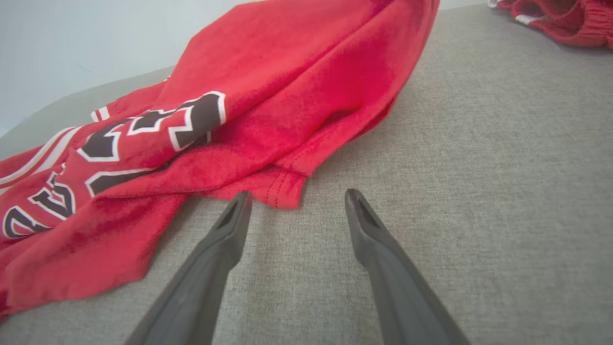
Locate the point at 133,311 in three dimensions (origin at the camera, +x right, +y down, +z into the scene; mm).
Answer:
(-90, 63, 117)

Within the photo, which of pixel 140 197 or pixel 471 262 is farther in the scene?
pixel 140 197

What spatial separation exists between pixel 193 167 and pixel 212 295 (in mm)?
90

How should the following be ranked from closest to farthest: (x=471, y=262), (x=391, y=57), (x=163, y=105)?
(x=471, y=262), (x=391, y=57), (x=163, y=105)

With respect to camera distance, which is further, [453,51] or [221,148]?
[453,51]

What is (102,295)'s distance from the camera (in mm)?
133

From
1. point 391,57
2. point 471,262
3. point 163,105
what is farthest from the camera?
point 163,105

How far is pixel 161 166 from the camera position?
0.14 meters

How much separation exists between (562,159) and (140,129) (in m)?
0.22

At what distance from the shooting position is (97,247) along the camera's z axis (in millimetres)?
135

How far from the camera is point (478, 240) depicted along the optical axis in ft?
0.32

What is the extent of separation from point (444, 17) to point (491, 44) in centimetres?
9.6

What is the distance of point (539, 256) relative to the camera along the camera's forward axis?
8.9 centimetres

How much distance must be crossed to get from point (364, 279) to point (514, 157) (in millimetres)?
99

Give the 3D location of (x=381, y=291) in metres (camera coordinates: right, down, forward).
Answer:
(0.022, 0.030, 0.069)

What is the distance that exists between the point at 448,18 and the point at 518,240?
0.27 m

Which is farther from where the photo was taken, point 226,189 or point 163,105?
point 163,105

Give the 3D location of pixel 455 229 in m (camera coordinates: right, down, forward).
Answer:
(0.065, 0.017, 0.103)

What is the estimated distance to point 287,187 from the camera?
0.14m

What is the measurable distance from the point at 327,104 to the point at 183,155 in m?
0.09

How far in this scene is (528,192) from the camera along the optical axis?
10.4cm

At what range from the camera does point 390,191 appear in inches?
4.74

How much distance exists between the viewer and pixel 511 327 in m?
0.08
